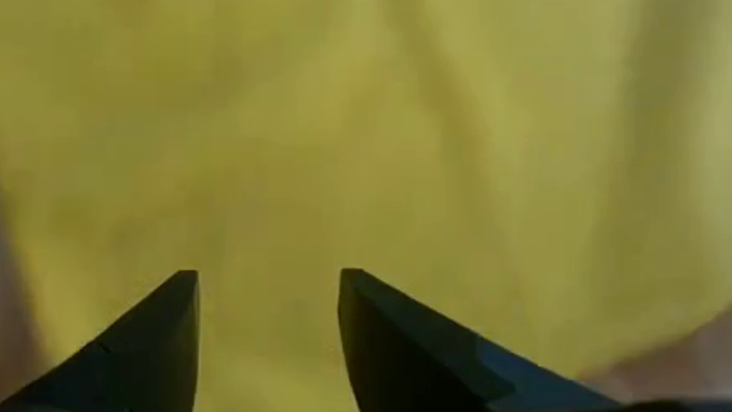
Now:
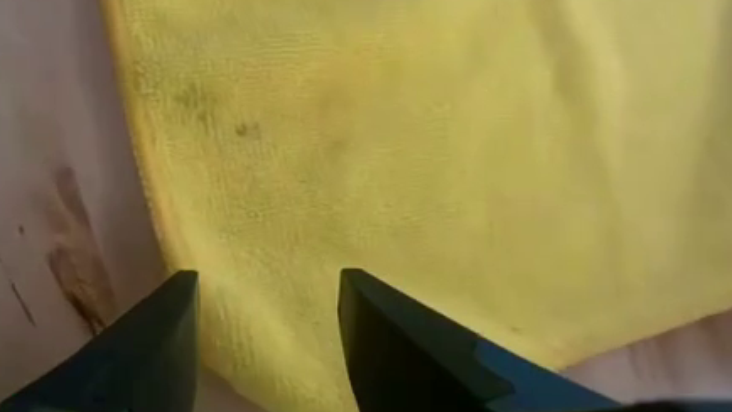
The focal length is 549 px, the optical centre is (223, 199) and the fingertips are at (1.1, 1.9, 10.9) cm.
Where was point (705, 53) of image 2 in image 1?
[610, 92]
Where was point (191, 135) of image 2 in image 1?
[67, 245]
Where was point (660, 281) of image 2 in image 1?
[567, 332]
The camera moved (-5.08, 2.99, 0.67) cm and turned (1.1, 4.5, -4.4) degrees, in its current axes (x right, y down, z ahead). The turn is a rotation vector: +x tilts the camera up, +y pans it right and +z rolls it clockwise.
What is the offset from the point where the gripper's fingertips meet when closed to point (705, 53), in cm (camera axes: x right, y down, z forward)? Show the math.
Match in image 1: (610, 92)
Lens distortion: small
Corrected for the turn = (610, 92) rotated by (-1.1, -4.5, 4.4) degrees = (554, 135)
Parallax in x = 554 - 705 = -151 px
Pixels from centre = 554 - 223 = 331 px
Depth = (focal length * move right - pixels from centre * move ahead) / parallax = (549 * (-5.08) - 331 * 0.67) / (-151) = (-2788.92 - 221.77) / (-151) = -3010.69 / (-151) = 19.9 cm
Right of the camera ≈ 17.7 cm
Down from the camera ≈ -5.4 cm
Offset = (right, down, depth) - fingertips = (17.7, -5.4, 19.9) - (1.1, 1.9, 10.9) = (16.6, -7.3, 9.0) cm
Between the fingers? no
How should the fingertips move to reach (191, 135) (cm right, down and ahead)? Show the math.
Match in image 1: (67, 245)
Lens distortion: small
Corrected for the turn = (67, 245) rotated by (-1.1, -4.5, 4.4) degrees = (15, 243)
Parallax in x = 15 - 191 = -176 px
Pixels from centre = 15 - 223 = -208 px
Depth = (focal length * move right - pixels from centre * move ahead) / parallax = (549 * (-5.08) - (-208) * 0.67) / (-176) = (-2788.92 - (-139.36)) / (-176) = -2649.56 / (-176) = 15.1 cm
Right of the camera = (x - centre x) * depth / focal length = (191 - 223) * 15.1 / 549 = -0.9 cm
Down from the camera = (y - centre y) * depth / focal length = (135 - 199) * 15.1 / 549 = -1.8 cm
Offset = (right, down, depth) - fingertips = (-0.9, -1.8, 15.1) - (1.1, 1.9, 10.9) = (-2.0, -3.7, 4.2) cm
Between the fingers? no
